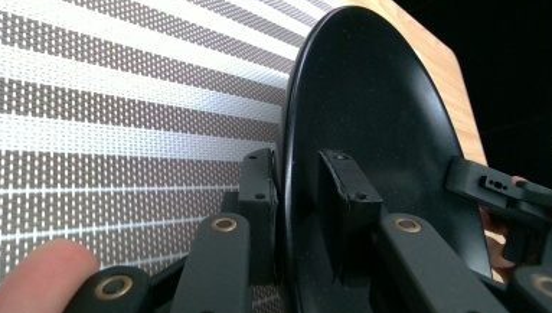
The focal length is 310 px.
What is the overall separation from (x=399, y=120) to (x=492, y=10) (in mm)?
1175

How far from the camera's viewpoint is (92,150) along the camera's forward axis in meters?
0.104

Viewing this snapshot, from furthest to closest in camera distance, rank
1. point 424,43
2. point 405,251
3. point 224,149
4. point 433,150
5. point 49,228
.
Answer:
1. point 424,43
2. point 433,150
3. point 224,149
4. point 49,228
5. point 405,251

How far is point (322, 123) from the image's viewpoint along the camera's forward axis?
14.5 centimetres

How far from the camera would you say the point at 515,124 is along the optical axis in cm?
103.8

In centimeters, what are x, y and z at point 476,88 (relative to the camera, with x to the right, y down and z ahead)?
(70.5, -23.9, 111.4)

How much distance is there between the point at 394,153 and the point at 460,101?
0.349 meters

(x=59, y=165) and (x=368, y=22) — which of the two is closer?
(x=59, y=165)

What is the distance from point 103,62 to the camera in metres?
0.114

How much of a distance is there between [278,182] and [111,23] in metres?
0.095

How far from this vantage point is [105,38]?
0.117m

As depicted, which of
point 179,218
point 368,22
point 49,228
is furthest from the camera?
point 368,22

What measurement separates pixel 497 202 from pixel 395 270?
0.197 meters

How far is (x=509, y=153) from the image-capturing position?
105.2 cm

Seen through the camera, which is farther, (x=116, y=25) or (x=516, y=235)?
(x=516, y=235)

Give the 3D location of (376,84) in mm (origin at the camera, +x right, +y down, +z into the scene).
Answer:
(60, -43, 188)

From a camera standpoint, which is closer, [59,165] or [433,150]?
[59,165]

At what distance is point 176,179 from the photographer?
12.4 centimetres

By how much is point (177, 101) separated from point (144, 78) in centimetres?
1.6

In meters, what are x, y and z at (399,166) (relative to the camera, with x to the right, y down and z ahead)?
(0.080, 0.007, 0.204)

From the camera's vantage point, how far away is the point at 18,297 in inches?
1.99

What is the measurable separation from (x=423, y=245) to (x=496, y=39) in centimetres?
129.2

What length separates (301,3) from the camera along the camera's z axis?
22.4cm
